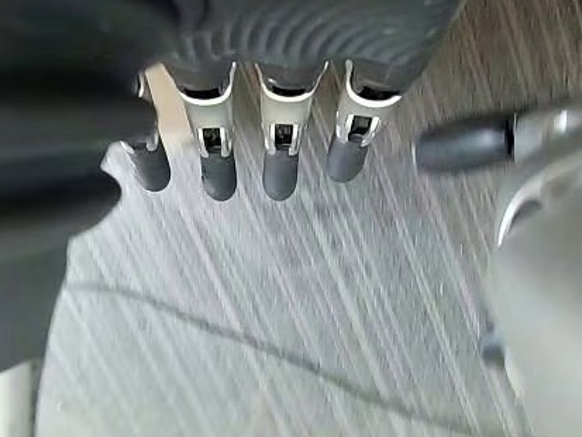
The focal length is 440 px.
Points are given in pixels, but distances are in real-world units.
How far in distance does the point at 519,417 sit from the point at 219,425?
0.486 m

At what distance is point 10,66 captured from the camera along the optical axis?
48 mm

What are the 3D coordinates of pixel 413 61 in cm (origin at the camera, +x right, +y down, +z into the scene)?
(2.8, -3.7, 11.3)

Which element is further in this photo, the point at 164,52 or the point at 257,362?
the point at 257,362

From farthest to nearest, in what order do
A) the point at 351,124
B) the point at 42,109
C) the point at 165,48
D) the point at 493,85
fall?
the point at 493,85 > the point at 351,124 > the point at 165,48 > the point at 42,109

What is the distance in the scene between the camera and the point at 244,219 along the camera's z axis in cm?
64.6

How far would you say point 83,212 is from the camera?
0.209 ft

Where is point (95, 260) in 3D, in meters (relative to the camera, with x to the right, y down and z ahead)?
(-0.325, 0.070, 0.708)

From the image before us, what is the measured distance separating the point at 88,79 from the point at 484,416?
78.0cm

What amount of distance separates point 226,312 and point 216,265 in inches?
3.26

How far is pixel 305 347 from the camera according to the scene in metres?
0.702

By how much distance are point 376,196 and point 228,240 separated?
22.0 cm

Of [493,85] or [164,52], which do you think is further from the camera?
[493,85]

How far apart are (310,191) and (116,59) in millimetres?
560

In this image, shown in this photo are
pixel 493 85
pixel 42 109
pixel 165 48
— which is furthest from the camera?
pixel 493 85

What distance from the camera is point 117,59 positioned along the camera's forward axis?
0.061 m

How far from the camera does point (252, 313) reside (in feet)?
2.286

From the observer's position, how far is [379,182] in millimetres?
605

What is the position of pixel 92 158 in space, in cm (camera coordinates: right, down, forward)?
(-2.9, -0.9, 6.3)

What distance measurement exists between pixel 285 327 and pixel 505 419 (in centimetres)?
35.5

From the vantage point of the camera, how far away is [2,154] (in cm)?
4.9

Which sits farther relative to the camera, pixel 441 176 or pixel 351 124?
pixel 441 176

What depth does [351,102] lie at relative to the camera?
145 mm
